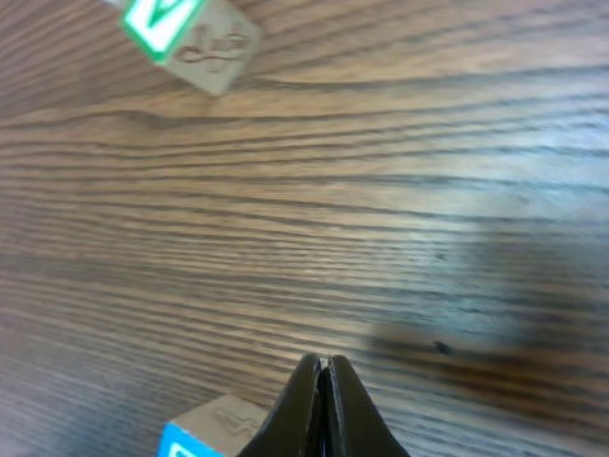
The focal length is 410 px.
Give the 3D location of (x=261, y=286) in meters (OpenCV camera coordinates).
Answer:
(-0.015, 0.020, 0.146)

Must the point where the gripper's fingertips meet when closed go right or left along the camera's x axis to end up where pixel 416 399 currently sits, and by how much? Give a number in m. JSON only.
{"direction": "right", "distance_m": 0.029}

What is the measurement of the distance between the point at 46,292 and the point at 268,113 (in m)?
0.142

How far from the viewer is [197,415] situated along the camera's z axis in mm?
129

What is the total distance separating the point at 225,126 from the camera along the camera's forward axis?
159mm

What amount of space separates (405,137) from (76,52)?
17.3 centimetres

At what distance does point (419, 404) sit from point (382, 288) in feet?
0.115

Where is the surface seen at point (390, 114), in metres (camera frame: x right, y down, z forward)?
(0.027, -0.036, 0.129)

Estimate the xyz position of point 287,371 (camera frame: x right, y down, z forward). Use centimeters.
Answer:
(-0.6, 4.8, 13.9)

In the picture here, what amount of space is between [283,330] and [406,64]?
96 mm

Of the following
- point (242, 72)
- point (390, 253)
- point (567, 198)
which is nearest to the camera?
point (567, 198)

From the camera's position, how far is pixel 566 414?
4.01 inches

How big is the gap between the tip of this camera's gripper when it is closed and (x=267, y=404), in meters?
0.057

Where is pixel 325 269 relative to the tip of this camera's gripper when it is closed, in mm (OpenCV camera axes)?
(3, -21, 41)

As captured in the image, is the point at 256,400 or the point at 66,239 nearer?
the point at 256,400

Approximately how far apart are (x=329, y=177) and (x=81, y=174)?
127mm

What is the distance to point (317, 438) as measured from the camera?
70 mm

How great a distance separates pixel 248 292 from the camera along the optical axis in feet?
0.489

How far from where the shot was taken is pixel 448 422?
11.5cm

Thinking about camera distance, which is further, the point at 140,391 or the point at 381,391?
the point at 140,391

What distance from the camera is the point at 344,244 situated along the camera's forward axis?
133mm

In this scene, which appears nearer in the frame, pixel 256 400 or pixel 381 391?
pixel 381 391

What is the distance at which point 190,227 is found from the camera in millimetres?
163

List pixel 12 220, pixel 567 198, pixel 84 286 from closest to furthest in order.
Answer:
pixel 567 198 → pixel 84 286 → pixel 12 220

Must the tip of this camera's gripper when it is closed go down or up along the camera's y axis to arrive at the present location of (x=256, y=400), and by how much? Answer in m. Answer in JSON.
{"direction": "down", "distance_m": 0.025}

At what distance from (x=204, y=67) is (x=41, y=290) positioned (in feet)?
0.454

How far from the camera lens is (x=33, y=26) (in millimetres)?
224
